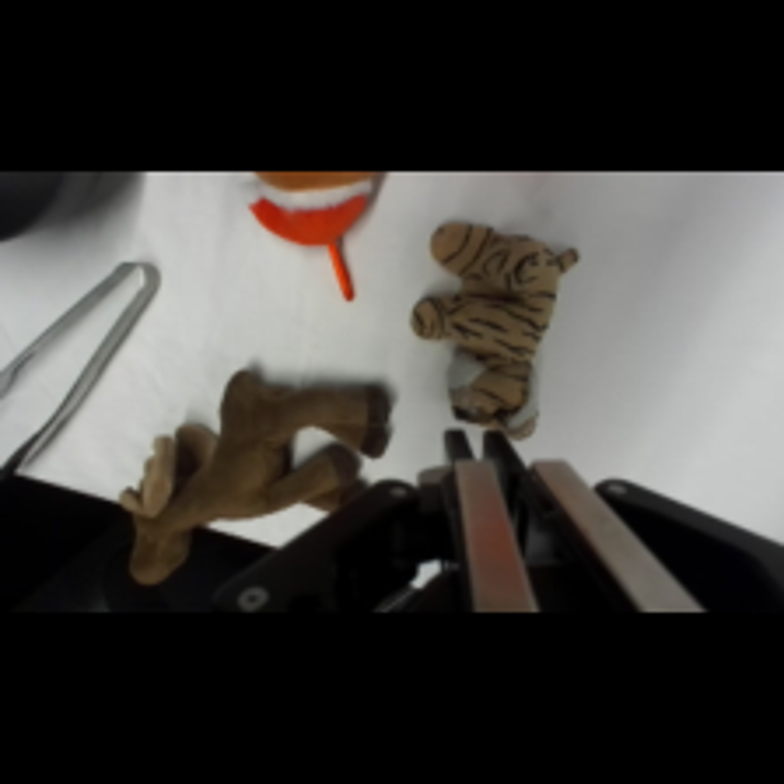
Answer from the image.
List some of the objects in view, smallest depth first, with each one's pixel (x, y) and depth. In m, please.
1. orange plush toy: [316, 208], 0.248 m
2. tiger plush toy: [502, 313], 0.253 m
3. black bowl: [29, 201], 0.291 m
4. brown moose plush toy: [197, 477], 0.326 m

